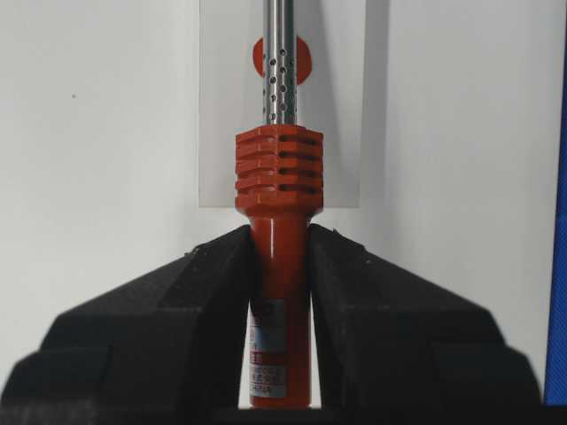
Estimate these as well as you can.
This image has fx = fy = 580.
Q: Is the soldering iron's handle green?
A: No, it's red-orange.
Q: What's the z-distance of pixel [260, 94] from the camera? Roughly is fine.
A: Roughly 19 centimeters.
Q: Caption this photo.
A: A robot's black gripper holds a tool above a pale surface.
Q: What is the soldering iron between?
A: The soldering iron is between the two black gripper fingers.
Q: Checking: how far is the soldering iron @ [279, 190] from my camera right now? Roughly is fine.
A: The camera is 15 centimeters from the soldering iron @ [279, 190].
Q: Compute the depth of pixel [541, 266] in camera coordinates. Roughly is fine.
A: Roughly 23 centimeters from the viewpoint.
